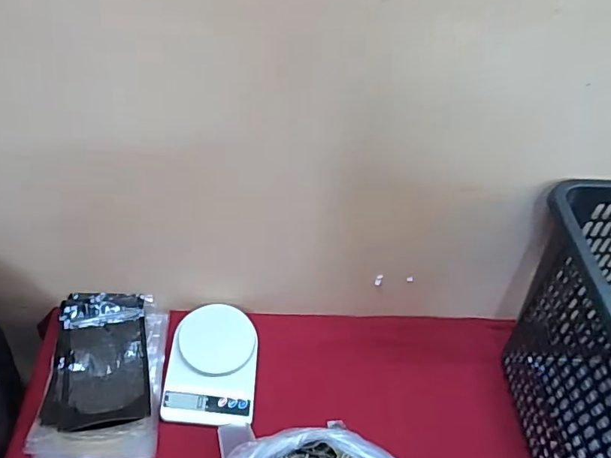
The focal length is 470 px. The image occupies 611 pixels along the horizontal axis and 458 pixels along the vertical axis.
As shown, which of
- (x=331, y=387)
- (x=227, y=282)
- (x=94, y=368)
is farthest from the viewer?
(x=331, y=387)

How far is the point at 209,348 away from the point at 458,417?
0.378 meters

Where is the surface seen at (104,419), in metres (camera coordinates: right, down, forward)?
(-0.268, 0.254, 0.601)

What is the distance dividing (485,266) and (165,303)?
48.6cm

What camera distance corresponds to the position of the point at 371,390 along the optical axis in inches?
31.47

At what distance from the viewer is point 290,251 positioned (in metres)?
0.709

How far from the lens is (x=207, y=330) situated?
2.341 ft

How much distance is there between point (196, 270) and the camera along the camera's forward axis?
29.02 inches

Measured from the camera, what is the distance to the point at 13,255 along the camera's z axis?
664 millimetres

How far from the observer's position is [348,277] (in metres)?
0.736

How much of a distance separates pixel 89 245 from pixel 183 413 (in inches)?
11.38

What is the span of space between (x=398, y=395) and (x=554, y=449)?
23.9 centimetres

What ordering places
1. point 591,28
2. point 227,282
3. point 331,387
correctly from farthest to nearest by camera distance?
point 331,387 > point 227,282 > point 591,28

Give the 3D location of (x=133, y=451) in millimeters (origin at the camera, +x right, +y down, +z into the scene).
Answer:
(-223, 289, 588)

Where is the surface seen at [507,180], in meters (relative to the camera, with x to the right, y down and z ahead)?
(0.259, -0.062, 0.652)

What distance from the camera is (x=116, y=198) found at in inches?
27.00

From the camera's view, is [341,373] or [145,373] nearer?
[145,373]

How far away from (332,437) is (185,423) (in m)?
0.220

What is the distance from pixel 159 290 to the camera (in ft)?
2.419

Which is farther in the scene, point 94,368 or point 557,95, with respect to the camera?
point 94,368

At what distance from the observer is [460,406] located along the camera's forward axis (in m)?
0.724

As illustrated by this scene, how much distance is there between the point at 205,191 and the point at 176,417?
1.059 feet

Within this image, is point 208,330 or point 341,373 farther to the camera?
point 341,373
